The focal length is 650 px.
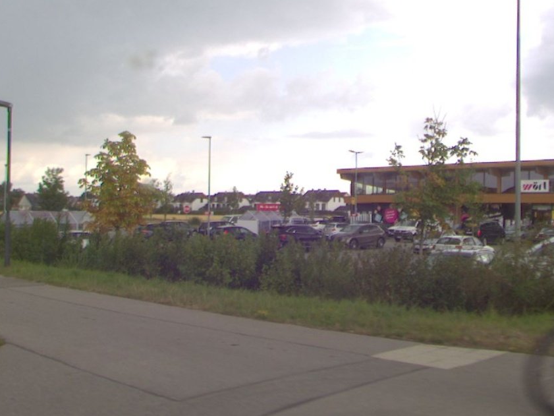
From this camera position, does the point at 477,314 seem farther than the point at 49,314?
Yes

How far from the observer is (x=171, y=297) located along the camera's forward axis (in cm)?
1059

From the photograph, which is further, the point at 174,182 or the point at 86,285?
the point at 174,182

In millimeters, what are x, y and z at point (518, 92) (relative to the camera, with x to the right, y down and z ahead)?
(6198, -2840, 16308)

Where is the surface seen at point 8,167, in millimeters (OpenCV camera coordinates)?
(-6555, -950, 16054)

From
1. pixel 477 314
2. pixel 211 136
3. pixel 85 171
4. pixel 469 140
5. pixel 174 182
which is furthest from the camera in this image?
pixel 174 182

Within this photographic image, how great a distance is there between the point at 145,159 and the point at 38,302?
48.5 ft

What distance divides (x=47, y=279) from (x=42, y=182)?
70971mm

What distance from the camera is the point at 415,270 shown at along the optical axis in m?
11.9

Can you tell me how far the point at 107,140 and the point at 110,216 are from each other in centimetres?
301

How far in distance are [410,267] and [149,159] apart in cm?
1551

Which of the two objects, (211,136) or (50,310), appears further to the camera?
(211,136)

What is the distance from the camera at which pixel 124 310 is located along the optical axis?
9335 mm

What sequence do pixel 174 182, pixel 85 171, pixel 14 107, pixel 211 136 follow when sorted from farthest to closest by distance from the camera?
1. pixel 174 182
2. pixel 211 136
3. pixel 85 171
4. pixel 14 107

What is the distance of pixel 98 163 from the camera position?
24.1 m

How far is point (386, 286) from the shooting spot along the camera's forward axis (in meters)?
11.7

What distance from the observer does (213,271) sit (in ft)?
47.1

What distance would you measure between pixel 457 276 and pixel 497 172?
69.6 m

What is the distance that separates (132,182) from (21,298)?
40.5 feet

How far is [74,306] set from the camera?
9.86 metres

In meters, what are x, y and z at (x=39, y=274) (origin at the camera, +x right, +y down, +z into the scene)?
(-5.21, 1.41, 14.47)

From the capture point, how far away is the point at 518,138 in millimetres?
16310

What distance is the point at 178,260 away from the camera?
16412 millimetres
